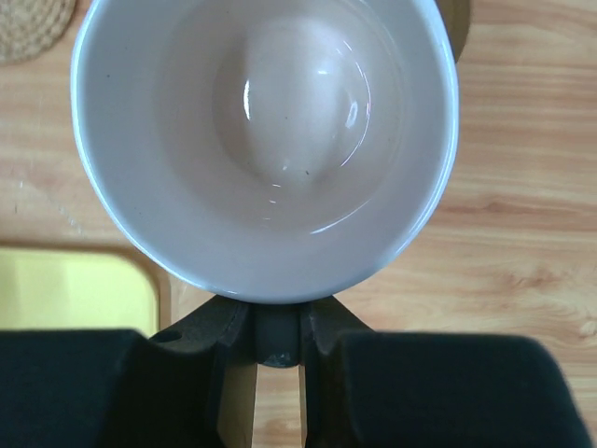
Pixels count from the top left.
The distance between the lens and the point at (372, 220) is 3.9 in.
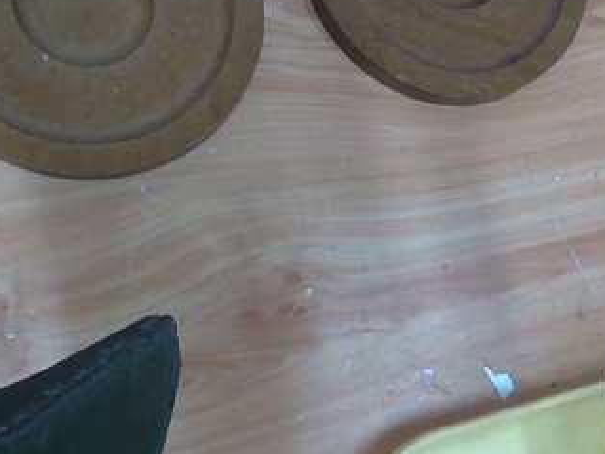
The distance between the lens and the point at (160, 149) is 9.4 in.
